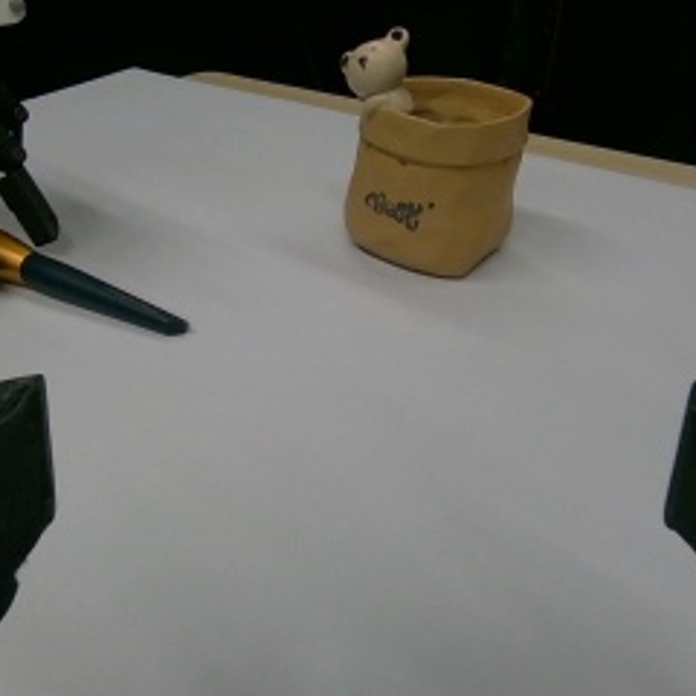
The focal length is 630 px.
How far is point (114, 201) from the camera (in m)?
0.409
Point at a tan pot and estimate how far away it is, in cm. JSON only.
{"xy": [436, 181], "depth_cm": 28.3}
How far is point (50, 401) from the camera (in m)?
0.254
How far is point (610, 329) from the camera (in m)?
0.272
